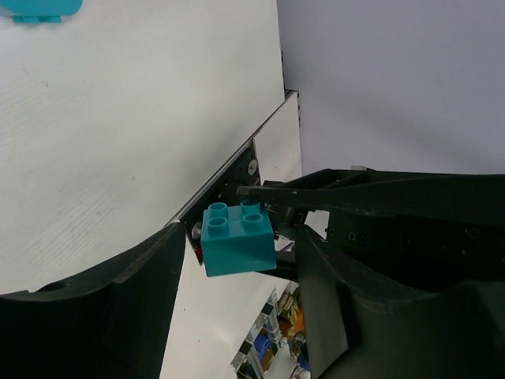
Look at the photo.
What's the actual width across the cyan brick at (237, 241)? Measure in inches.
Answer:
1.2 in
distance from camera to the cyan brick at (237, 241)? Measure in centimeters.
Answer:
13.1 cm
